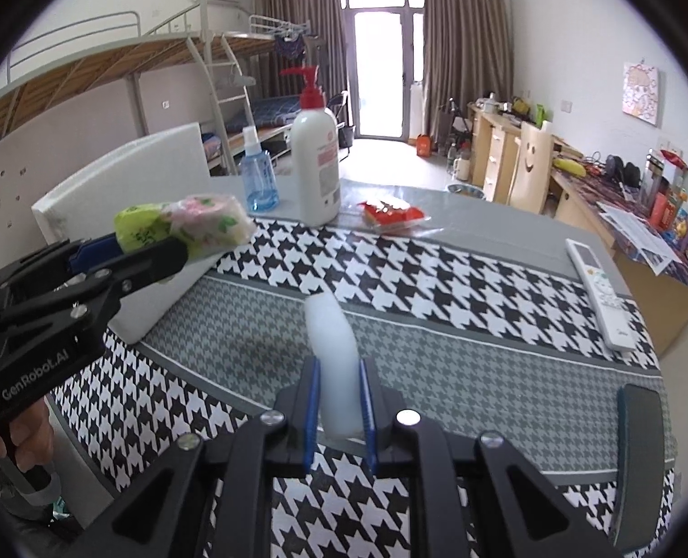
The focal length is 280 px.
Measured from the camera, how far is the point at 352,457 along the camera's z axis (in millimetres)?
149

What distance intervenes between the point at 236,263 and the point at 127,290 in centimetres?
21.5

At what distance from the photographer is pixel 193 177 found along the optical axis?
23.9cm

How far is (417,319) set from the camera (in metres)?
0.23

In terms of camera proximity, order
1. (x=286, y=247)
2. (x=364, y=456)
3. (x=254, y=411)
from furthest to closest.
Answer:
(x=286, y=247)
(x=254, y=411)
(x=364, y=456)

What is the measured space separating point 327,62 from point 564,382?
399.6 centimetres

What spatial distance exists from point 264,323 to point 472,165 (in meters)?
2.67

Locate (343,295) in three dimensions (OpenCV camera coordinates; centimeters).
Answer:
(-0.1, 1.5, 26.0)

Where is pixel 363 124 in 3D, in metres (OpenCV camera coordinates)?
(0.285, -2.251, 3.582)

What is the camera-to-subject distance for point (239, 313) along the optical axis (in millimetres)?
247

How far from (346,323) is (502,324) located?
166 mm

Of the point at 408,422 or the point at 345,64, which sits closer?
the point at 408,422

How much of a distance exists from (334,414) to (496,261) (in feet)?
0.89

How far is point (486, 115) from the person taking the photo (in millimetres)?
1701

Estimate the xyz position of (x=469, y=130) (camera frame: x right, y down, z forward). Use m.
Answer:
(1.335, -1.601, 2.433)

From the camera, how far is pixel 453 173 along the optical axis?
2.55 m

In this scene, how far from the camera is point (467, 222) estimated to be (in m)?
0.36

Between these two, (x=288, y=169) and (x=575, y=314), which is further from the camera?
(x=288, y=169)

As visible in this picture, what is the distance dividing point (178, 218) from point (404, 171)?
109.94 inches

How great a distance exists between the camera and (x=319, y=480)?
5.41 inches

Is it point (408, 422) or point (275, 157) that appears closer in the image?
point (408, 422)

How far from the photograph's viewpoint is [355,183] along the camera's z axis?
46.1 cm

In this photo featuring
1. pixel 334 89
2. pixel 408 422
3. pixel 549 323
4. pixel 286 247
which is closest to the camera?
pixel 408 422
